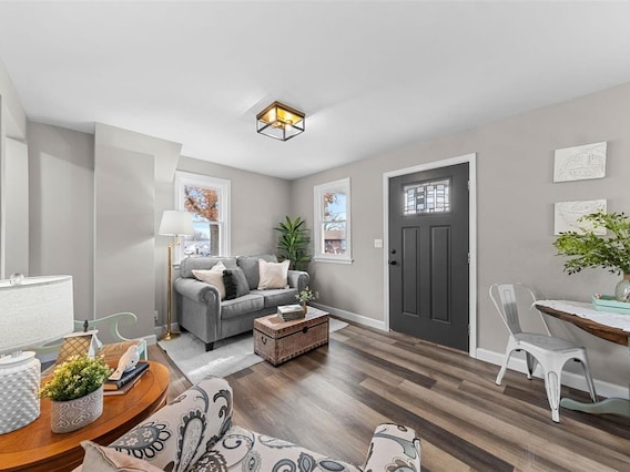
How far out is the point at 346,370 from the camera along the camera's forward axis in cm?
241

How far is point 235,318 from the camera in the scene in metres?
2.99

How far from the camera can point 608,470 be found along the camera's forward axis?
1420mm

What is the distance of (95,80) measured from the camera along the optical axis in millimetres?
1855

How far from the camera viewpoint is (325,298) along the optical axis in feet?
14.0

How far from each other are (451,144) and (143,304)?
12.8 feet

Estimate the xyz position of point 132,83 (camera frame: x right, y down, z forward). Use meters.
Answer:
(-1.39, -1.16, 1.89)

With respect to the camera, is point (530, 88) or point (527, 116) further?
point (527, 116)

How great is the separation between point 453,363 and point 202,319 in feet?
8.66

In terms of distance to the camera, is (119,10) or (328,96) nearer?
(119,10)

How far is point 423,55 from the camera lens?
5.49 feet

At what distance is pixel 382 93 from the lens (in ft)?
6.84

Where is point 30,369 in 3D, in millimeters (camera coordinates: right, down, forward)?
(-1002, 470, 865)

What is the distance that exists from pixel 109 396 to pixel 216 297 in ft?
5.61

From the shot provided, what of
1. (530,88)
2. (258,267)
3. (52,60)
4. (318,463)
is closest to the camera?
(318,463)

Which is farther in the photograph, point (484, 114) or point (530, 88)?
point (484, 114)

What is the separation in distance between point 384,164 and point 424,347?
2.33 metres

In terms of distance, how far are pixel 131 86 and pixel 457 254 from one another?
341cm

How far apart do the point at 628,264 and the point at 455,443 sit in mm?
1653

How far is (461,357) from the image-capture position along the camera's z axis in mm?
2691

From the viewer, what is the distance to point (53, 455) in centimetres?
74

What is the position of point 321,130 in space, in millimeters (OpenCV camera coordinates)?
(58, -1136, 2740)

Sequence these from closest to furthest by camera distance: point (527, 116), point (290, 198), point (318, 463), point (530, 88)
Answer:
point (318, 463) → point (530, 88) → point (527, 116) → point (290, 198)
